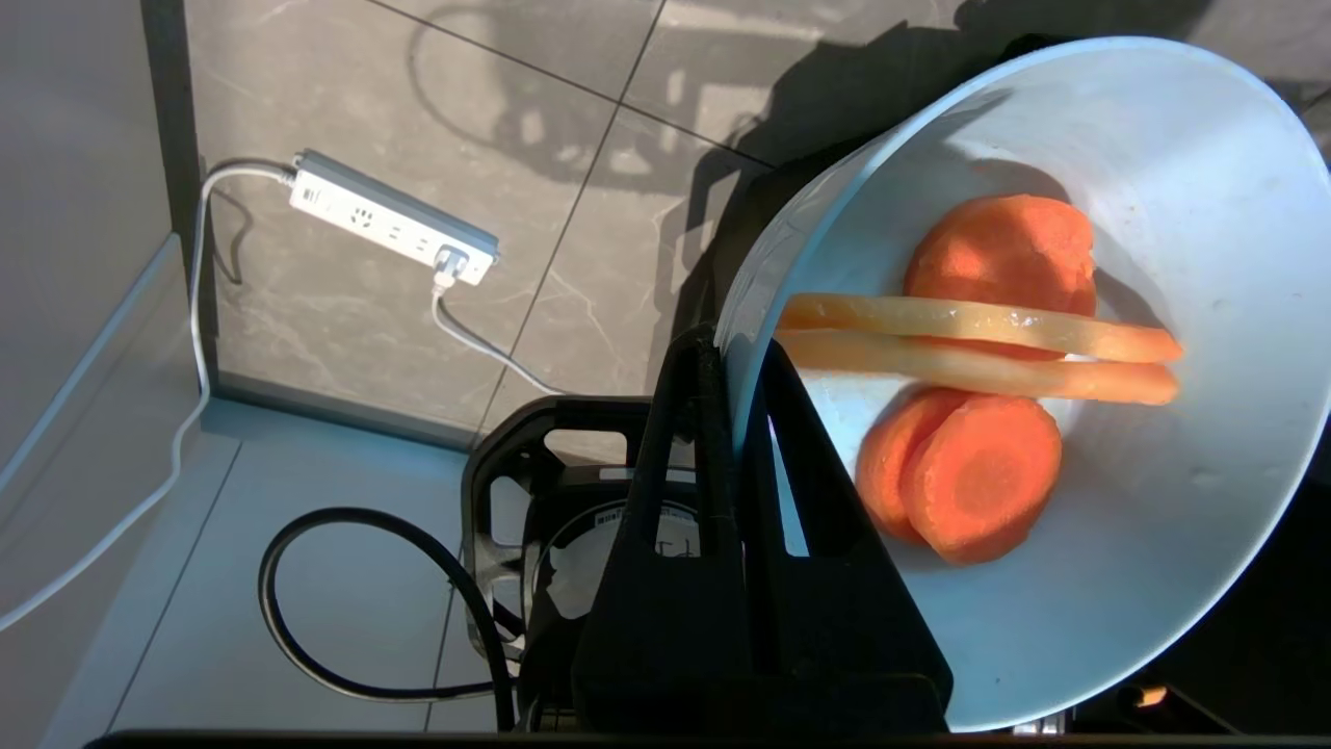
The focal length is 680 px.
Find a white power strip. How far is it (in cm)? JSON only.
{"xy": [339, 196], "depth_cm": 73.3}
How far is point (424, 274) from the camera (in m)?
0.846
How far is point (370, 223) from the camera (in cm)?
76.1
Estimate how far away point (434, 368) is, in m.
0.999
